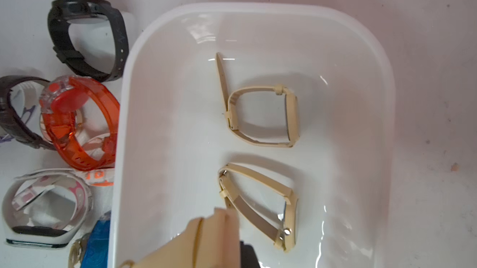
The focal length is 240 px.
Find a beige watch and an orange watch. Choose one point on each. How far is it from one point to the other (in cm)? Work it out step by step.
Beige watch: at (231, 97), depth ≈ 20.2 cm
Orange watch: at (67, 93), depth ≈ 19.5 cm
Gap across the image ≈ 13.1 cm
Depth gap = 20.2 − 19.5 = 0.7 cm
Distance = √(gap across the image² + depth gap²) = √(13.1² + 0.7²) = 13.1 cm
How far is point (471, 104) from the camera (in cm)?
19.1
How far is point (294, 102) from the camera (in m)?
0.184
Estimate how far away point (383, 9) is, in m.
0.200
